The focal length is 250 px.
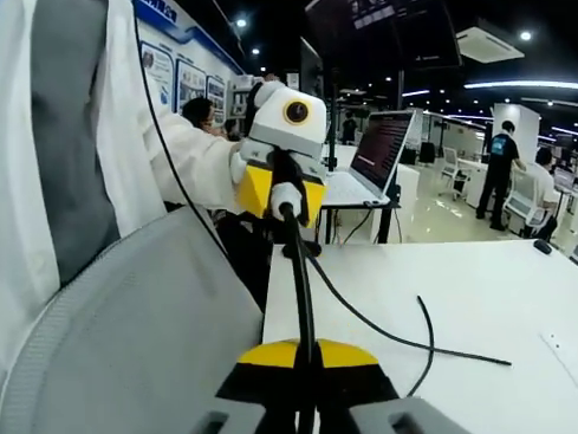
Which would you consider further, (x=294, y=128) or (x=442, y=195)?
(x=442, y=195)

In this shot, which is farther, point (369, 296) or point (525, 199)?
point (525, 199)

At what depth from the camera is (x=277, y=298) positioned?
47.6 cm

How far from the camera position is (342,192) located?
678 mm

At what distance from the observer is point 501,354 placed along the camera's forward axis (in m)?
0.270

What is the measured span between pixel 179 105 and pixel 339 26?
227.4cm

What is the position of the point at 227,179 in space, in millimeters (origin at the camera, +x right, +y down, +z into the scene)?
(-85, -52, 334)

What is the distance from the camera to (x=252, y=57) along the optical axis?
4.194 meters

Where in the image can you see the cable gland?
[285, 200]

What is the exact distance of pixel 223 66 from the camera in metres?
3.519

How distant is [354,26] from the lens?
558 millimetres

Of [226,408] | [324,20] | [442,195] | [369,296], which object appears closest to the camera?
[226,408]

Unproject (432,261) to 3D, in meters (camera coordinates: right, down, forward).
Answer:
(0.386, 0.119, 0.587)

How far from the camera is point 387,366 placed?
30.9 cm

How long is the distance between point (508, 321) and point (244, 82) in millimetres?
4950

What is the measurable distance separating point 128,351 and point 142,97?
34.1 cm

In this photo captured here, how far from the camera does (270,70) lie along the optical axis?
4.439 m

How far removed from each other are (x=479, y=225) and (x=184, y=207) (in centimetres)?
364.4
